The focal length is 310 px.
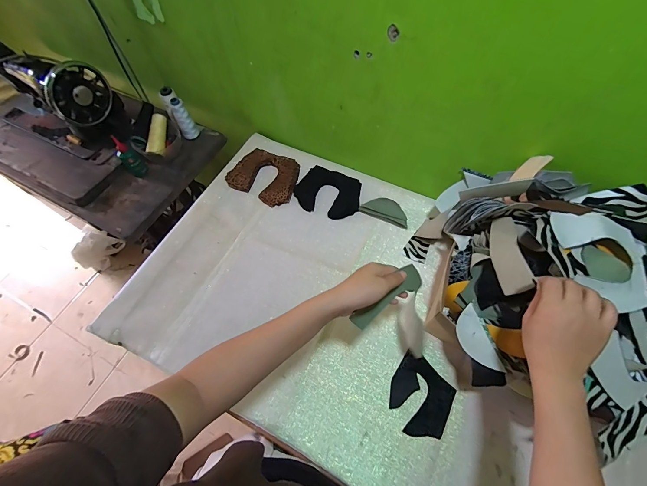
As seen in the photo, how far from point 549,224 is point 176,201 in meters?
1.145

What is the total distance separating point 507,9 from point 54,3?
1.211 m

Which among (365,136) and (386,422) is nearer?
(386,422)

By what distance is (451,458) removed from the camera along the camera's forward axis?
50.2cm

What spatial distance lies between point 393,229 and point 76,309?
4.713 feet

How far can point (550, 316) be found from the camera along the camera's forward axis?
349 millimetres

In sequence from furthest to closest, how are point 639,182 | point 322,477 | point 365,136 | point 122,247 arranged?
1. point 122,247
2. point 365,136
3. point 639,182
4. point 322,477

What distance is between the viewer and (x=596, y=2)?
36.5 cm

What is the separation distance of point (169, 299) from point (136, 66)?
67.8 centimetres

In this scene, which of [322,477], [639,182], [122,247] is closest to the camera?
[322,477]

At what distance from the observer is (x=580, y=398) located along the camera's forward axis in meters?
0.319

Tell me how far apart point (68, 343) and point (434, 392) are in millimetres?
1489

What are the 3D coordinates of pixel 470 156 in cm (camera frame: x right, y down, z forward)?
(29.8, -17.4, 62.1)

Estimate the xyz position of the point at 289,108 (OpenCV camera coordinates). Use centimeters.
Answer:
(-8.2, -32.7, 74.5)

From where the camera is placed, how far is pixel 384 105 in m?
0.611

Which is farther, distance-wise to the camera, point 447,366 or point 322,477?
point 447,366

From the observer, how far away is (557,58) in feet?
1.397

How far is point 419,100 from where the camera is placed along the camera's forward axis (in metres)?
0.578

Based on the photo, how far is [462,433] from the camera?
51.7 cm

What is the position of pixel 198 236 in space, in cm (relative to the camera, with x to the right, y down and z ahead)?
(-29.0, -1.6, 71.4)

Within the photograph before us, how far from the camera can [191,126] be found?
2.769 ft

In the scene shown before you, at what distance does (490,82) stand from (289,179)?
1.516 ft

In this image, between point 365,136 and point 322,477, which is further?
point 365,136
